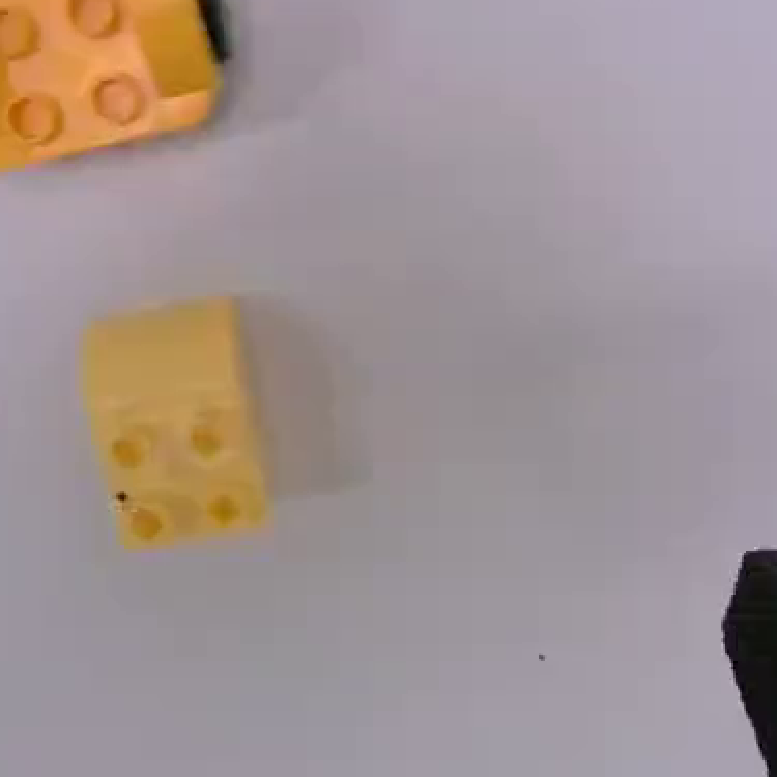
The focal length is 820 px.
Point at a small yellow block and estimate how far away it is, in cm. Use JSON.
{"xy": [179, 423], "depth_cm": 16.0}
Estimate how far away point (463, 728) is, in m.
0.210
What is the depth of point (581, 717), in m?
0.211
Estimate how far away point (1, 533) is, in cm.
19.2
